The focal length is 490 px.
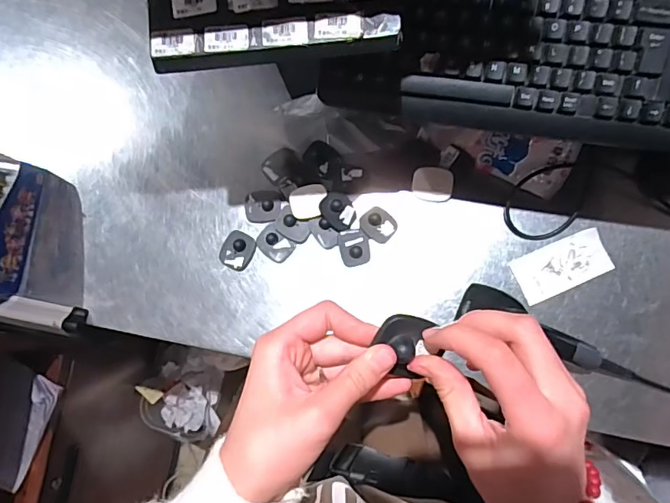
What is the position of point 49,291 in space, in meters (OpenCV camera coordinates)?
(-0.388, 0.055, 0.660)

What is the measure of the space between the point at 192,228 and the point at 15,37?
0.400m

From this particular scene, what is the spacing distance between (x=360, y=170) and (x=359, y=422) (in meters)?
0.317

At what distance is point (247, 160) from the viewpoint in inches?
24.99

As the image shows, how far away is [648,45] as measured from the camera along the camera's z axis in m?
0.398

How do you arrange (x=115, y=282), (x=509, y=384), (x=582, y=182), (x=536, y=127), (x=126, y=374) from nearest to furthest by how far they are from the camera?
1. (x=509, y=384)
2. (x=536, y=127)
3. (x=582, y=182)
4. (x=115, y=282)
5. (x=126, y=374)

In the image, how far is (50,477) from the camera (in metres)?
0.882

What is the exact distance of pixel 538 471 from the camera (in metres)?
0.247

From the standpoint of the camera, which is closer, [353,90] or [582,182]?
[353,90]

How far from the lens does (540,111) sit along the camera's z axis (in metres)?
0.429

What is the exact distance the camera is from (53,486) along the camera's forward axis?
86.8 centimetres

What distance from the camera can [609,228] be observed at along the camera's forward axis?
1.909 feet

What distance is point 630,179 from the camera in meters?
0.602

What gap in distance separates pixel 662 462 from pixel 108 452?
108.1 centimetres

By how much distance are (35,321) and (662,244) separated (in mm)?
773

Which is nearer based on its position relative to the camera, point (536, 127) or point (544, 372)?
point (544, 372)

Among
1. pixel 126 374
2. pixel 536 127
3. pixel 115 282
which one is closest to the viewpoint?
pixel 536 127

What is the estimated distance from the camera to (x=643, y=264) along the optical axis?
0.569 metres

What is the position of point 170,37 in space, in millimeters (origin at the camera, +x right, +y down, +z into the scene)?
(-130, -170, 386)

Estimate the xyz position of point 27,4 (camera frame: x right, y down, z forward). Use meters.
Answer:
(-0.447, -0.360, 0.708)

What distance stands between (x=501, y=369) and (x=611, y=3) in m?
0.333

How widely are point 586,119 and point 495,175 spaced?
16.4 cm

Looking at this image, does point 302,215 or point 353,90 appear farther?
point 302,215
